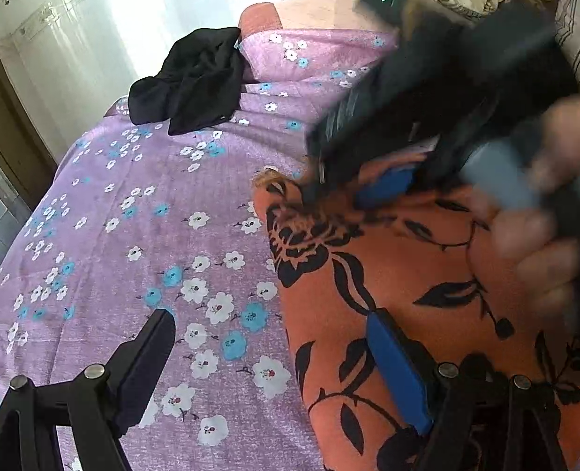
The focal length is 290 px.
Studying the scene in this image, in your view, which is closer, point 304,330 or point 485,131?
point 485,131

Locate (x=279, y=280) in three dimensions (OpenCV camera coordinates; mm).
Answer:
(-6, 25, 159)

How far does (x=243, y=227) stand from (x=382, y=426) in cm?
20.3

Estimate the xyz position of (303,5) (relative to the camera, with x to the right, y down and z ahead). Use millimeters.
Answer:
(43, -526, 505)

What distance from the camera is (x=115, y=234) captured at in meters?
0.293

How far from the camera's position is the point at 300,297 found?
138mm

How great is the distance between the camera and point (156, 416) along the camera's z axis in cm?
14.0

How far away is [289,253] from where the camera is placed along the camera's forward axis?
16.0 cm

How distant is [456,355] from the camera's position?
95 mm

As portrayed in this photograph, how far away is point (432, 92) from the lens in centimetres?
7.4

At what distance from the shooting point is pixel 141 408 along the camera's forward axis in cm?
6.8

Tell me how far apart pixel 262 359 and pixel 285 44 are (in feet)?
1.955

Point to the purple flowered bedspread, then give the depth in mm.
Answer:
(139,251), 261 mm

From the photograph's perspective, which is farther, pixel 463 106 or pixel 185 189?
pixel 185 189

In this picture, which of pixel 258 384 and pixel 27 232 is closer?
pixel 258 384

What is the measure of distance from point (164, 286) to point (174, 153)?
0.867ft

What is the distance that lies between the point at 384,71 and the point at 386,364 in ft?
0.330

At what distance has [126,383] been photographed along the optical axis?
6.3 centimetres
